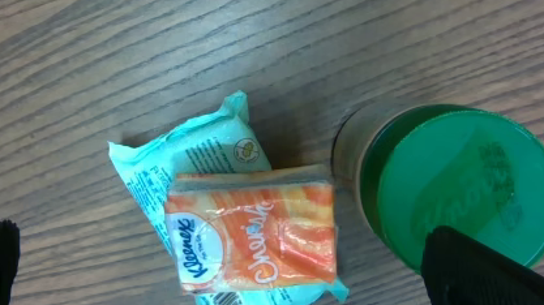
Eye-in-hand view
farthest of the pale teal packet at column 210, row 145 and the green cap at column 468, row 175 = pale teal packet
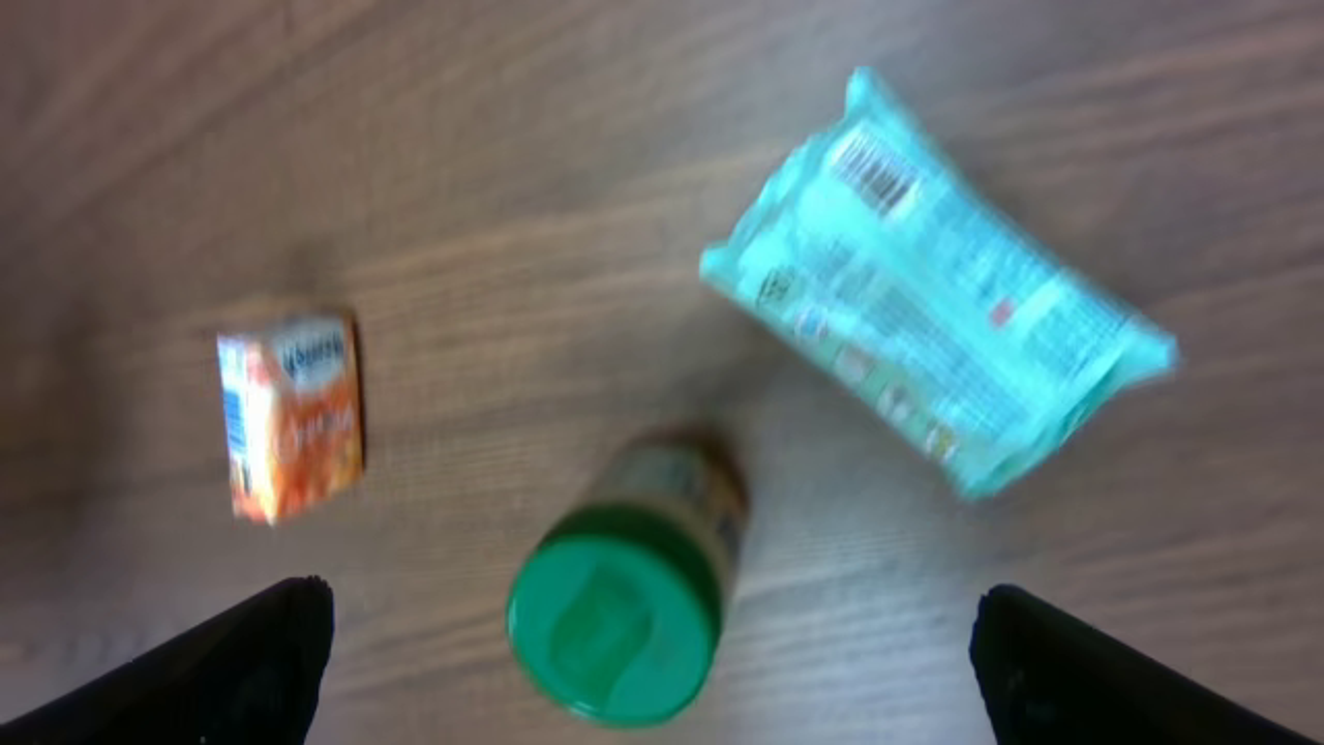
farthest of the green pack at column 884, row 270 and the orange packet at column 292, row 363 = orange packet
